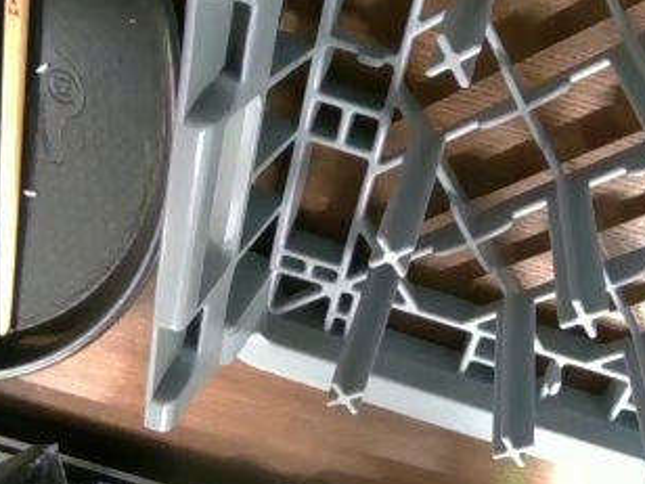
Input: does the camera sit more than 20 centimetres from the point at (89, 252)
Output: Yes
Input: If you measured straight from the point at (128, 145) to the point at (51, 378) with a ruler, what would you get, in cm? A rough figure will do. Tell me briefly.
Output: The estimated distance from the point at (51, 378) to the point at (128, 145) is 16 centimetres.
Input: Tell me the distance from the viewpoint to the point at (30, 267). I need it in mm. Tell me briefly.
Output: The depth of the point at (30, 267) is 337 millimetres.
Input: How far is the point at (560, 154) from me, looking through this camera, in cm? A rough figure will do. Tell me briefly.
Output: The point at (560, 154) lies at roughly 25 centimetres from the camera.
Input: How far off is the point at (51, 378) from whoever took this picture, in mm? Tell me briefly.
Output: Measured from the camera, the point at (51, 378) is 378 millimetres away.
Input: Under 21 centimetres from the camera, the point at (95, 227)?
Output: No
